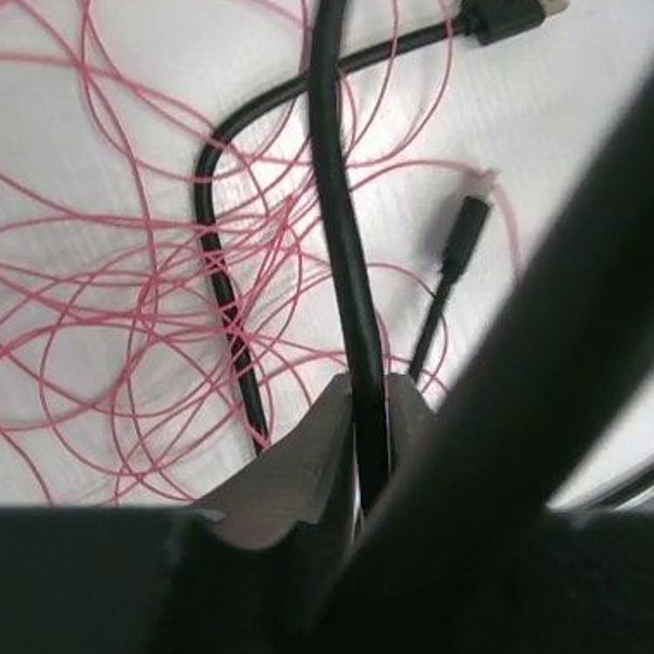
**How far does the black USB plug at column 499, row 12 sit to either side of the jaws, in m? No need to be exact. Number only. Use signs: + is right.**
0.05

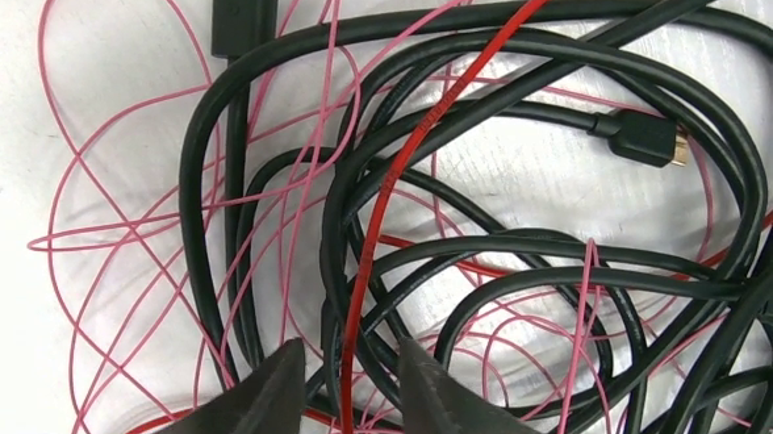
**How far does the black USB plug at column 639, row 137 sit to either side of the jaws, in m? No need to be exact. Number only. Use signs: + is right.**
0.09

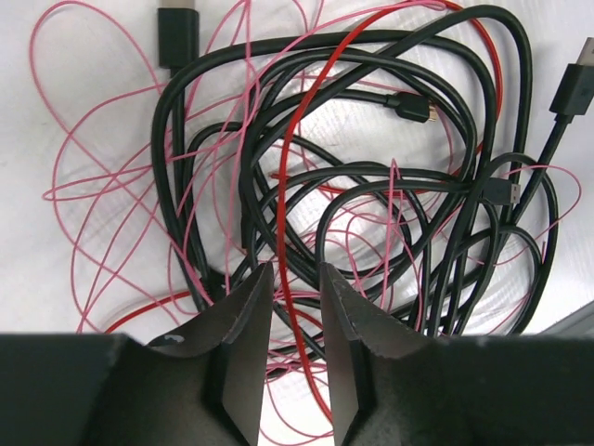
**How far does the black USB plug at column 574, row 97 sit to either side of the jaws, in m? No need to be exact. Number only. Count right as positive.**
0.16

